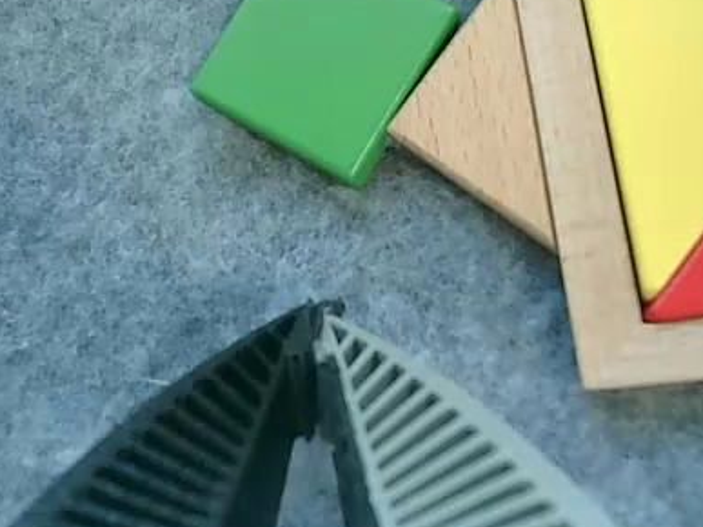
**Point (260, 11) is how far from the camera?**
15 centimetres.

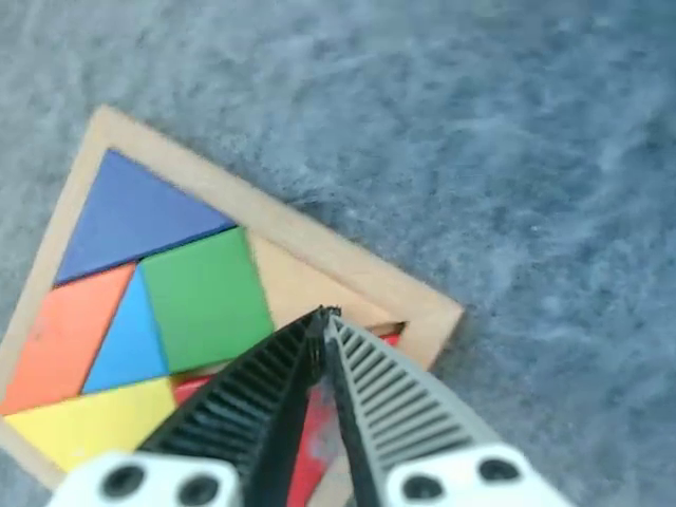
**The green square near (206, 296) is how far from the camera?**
13 centimetres.

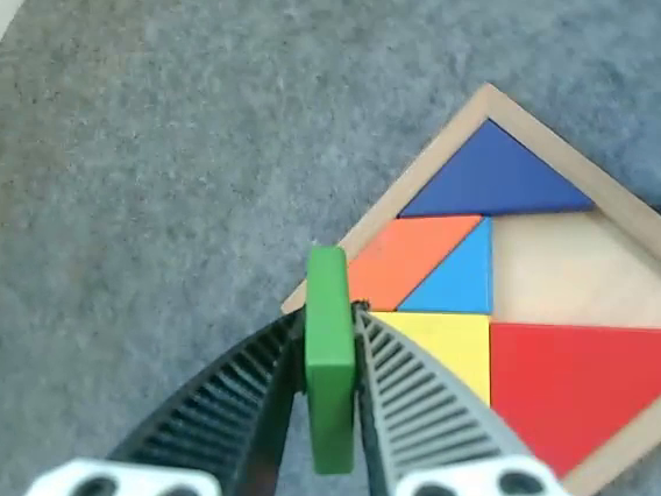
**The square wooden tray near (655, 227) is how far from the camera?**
17 centimetres.

